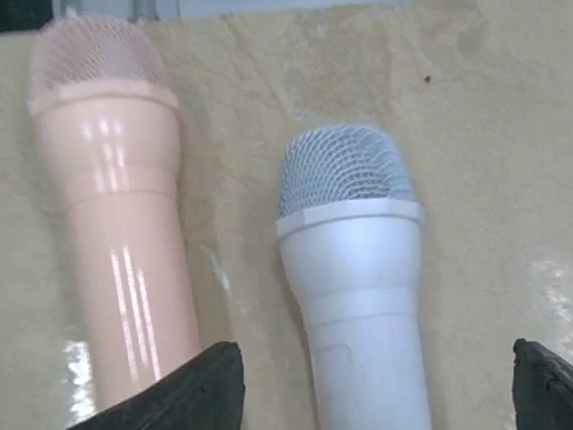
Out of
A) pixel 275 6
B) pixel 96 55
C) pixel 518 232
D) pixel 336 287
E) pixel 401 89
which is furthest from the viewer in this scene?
pixel 275 6

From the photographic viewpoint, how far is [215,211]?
24.8 centimetres

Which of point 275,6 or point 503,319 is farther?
point 275,6

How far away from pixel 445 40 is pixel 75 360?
185mm

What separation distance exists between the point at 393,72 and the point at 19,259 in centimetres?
15.5

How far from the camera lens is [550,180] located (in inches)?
9.69

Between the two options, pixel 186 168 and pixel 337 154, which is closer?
pixel 337 154

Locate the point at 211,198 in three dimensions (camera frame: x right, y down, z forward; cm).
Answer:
(-2.6, -0.5, 25.0)

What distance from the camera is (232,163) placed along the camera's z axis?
0.254 meters

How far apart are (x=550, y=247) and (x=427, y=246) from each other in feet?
0.154

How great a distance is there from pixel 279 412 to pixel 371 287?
6.1 centimetres

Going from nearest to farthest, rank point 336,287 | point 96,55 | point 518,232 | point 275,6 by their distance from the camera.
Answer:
point 336,287 → point 96,55 → point 518,232 → point 275,6

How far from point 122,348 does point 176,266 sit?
1.18 inches

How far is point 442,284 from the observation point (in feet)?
0.771

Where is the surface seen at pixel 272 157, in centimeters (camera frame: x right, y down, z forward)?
(-0.4, -2.1, 25.4)

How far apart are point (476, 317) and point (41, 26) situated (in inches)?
8.40

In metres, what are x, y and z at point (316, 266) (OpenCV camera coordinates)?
(0.009, 0.015, 0.198)

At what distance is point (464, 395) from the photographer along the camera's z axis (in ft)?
0.726

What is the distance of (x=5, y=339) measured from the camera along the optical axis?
0.237m

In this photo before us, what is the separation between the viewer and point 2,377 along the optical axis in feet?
0.763

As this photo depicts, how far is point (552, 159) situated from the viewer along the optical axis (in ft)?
0.817

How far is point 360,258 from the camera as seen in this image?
7.61 inches

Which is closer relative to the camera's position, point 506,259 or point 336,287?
point 336,287
